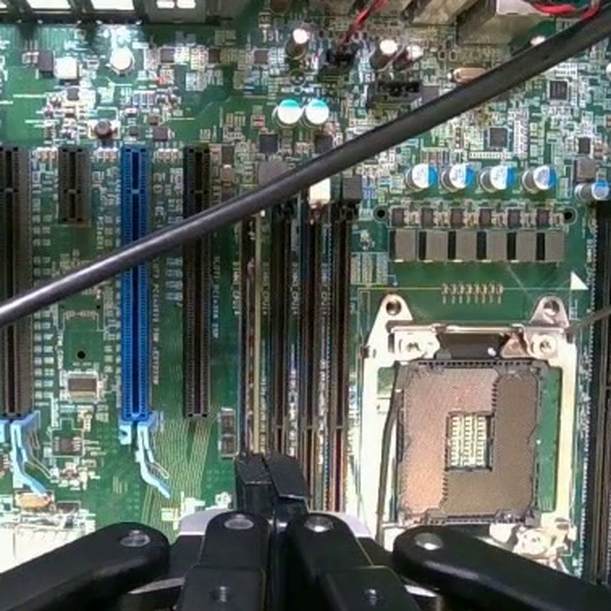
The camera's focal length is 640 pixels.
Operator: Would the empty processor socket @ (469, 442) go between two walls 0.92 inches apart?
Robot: No
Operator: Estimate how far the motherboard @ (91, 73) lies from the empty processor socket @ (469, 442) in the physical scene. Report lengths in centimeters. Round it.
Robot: Approximately 18 centimeters.
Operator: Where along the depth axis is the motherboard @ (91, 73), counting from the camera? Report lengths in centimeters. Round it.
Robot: It's 21 centimeters away.
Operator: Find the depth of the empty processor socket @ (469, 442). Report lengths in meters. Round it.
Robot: 0.22 meters.
